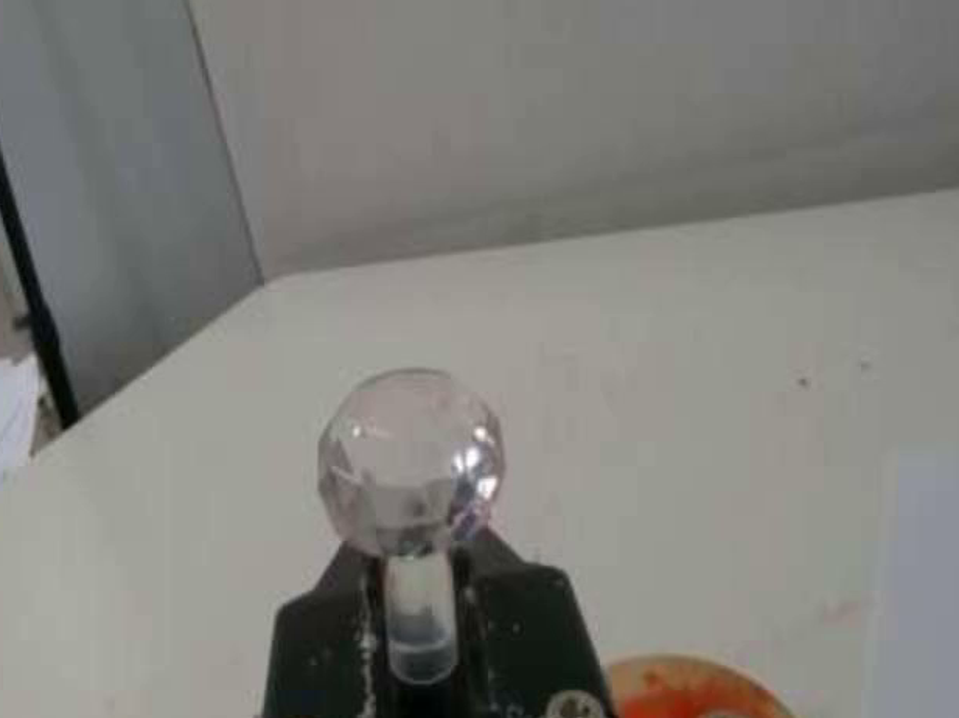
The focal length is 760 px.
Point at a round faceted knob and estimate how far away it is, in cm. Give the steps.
Location: (409, 448)
Edge pixels: (319, 462), (502, 462)
Span in the image = 502 - 319 = 183 px
True span ≈ 2.6 cm
Depth = focal length · true span / span in the image = 760 · 2.6 / 183 = 10.8 cm
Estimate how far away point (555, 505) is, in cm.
30.6
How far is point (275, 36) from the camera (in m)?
0.654
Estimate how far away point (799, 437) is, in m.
0.290
